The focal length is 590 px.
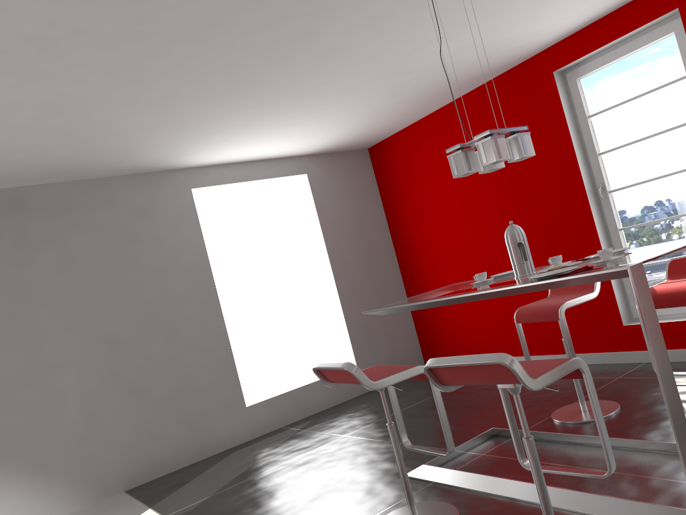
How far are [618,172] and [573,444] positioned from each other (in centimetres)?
233

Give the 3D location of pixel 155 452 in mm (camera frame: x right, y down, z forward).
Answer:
(-1583, 1645, 5004)

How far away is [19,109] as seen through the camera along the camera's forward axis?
3.35 meters

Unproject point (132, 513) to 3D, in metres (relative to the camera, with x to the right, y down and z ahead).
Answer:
(-1.48, 1.80, 4.18)

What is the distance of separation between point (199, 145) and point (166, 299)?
1.40 metres

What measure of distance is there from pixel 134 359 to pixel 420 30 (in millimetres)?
3471

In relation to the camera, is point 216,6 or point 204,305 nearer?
point 216,6

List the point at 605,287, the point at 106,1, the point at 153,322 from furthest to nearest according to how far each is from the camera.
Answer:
the point at 153,322, the point at 605,287, the point at 106,1

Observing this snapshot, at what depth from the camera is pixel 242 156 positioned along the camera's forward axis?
5701 millimetres

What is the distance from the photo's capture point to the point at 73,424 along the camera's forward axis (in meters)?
4.71

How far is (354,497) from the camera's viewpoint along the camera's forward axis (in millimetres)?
3377

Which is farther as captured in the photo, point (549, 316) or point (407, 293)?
point (407, 293)

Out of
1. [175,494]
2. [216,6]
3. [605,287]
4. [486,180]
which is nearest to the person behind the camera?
[216,6]

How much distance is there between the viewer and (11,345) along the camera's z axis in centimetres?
457

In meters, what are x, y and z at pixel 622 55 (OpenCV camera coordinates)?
(2.08, -1.50, 4.42)

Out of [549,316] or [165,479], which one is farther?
[165,479]

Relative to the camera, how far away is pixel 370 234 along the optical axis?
21.8 feet

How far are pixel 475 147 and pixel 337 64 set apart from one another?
1302 mm

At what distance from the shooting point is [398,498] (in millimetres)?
3197

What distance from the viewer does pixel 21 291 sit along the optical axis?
467cm

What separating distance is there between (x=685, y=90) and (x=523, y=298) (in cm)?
215

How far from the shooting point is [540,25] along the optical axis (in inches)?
166

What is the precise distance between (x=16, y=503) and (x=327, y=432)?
240cm
